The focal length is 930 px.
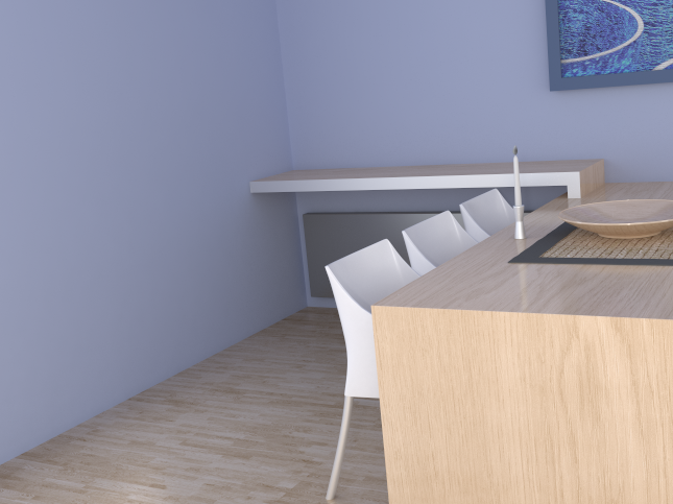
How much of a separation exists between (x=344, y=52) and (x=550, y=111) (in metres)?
1.22

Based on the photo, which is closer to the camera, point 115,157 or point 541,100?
point 115,157

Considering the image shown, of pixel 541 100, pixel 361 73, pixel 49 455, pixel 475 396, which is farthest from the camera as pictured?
pixel 361 73

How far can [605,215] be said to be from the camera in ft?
11.5

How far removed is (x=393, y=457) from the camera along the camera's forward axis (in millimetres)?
2774

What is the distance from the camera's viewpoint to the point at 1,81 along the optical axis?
11.9 ft

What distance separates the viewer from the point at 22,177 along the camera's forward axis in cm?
373

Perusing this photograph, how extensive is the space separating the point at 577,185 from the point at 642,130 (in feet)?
1.75

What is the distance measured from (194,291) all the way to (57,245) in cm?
95

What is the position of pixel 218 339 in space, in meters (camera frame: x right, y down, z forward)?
(-0.62, 0.46, 4.88)

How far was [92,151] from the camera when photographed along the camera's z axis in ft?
13.3

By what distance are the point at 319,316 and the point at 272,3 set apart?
1.82m

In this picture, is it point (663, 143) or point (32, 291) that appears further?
point (663, 143)

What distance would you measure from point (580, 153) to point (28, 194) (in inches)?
104

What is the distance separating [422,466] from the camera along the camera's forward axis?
2732 millimetres

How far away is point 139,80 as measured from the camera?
432 centimetres

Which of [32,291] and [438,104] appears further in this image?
[438,104]

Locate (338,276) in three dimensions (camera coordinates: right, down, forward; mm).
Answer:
(7, 80, 3081)

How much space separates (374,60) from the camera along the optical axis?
200 inches

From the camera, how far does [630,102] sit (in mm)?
4478

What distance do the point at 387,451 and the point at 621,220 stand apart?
1.35 meters

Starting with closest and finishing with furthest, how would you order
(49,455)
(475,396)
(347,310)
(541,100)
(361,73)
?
1. (475,396)
2. (347,310)
3. (49,455)
4. (541,100)
5. (361,73)

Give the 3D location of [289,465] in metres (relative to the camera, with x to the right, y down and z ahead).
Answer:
(-0.17, 0.78, 3.39)
